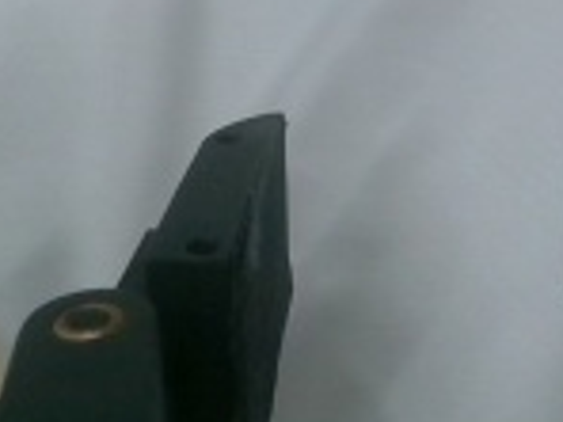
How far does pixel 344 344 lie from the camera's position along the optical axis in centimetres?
14.0

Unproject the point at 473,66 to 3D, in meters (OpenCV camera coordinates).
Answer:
(0.040, -0.030, 0.167)

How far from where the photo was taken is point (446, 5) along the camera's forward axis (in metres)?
0.175

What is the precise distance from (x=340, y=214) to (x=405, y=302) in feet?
0.065

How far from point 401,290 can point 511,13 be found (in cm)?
7.1

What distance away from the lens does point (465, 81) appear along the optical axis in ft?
0.542

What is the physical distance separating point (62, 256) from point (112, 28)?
1.96 inches

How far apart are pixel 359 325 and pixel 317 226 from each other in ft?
0.064

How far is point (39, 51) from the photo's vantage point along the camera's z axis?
6.44 inches

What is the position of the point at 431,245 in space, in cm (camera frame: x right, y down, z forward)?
(2.7, 0.6, 14.9)

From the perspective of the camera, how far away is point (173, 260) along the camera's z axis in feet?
0.245

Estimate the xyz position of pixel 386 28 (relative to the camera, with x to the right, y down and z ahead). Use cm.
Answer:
(2.2, -3.9, 17.1)

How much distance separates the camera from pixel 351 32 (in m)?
0.170

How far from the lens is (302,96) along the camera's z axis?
16.2cm

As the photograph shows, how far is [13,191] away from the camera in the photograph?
5.88 inches

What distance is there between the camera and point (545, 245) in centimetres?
15.0
